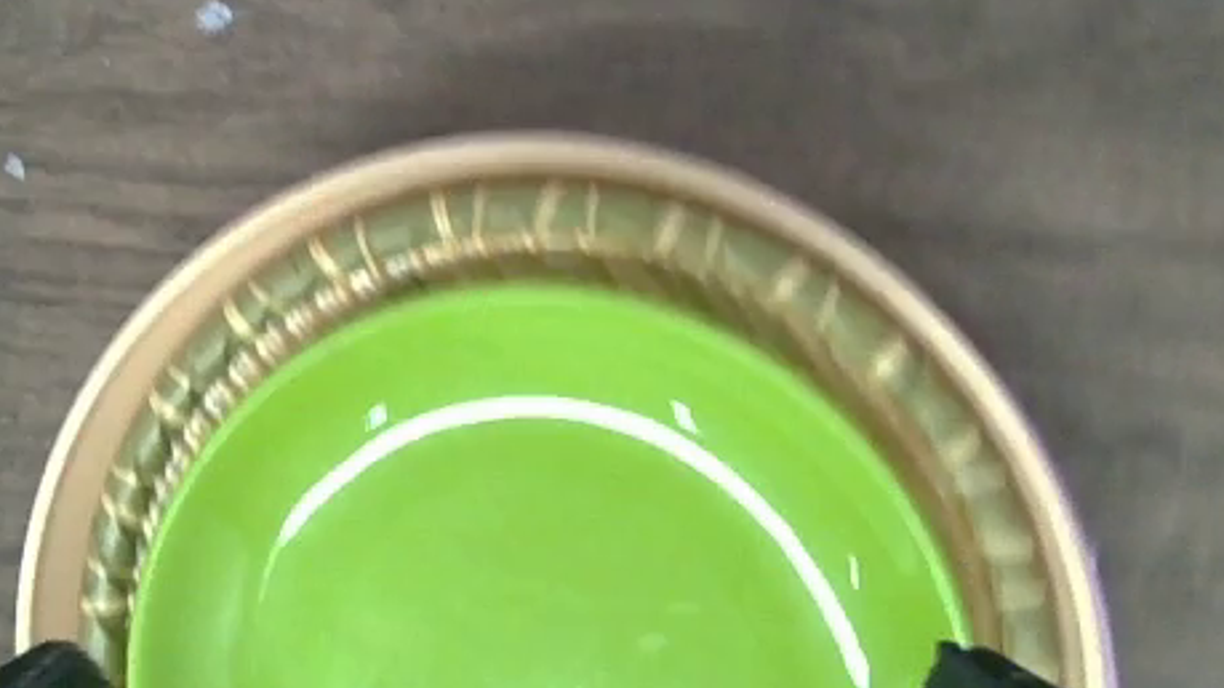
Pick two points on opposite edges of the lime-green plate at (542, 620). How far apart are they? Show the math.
Actual span ≈ 15.0 cm
Edge pixels: (132, 629), (964, 629)
Span in pixels = 964 - 132 = 832 px
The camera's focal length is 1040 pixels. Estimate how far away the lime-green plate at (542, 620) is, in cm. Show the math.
Depth = focal length · actual span / span in pixels = 1040 · 15.0 / 832 = 18.8 cm
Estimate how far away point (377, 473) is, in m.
0.203
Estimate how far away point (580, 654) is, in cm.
20.1
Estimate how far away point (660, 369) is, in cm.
18.4
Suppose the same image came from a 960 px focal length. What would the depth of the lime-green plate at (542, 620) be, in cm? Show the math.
Depth = focal length · actual span / span in pixels = 960 · 15.0 / 832 = 17.3 cm
